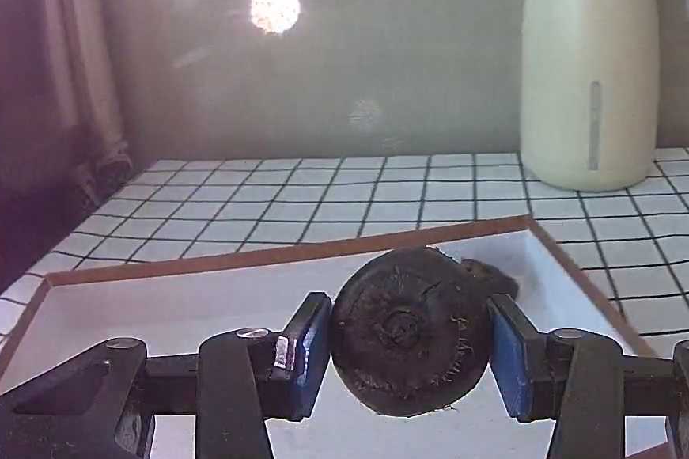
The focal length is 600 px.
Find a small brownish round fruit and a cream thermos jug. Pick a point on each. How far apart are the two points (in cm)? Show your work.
Small brownish round fruit: pixel (412, 331), depth: about 12.8 cm
Cream thermos jug: pixel (588, 38), depth: about 48.0 cm
Offset in the image plane: about 20.9 cm
Depth offset = 48.0 - 12.8 = 35.2 cm
Distance = sqrt(offset in the image plane^2 + depth offset^2) = sqrt(20.9^2 + 35.2^2) = 40.9 cm
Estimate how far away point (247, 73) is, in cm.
67.1
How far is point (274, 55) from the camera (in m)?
0.661
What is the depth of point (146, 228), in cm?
51.3
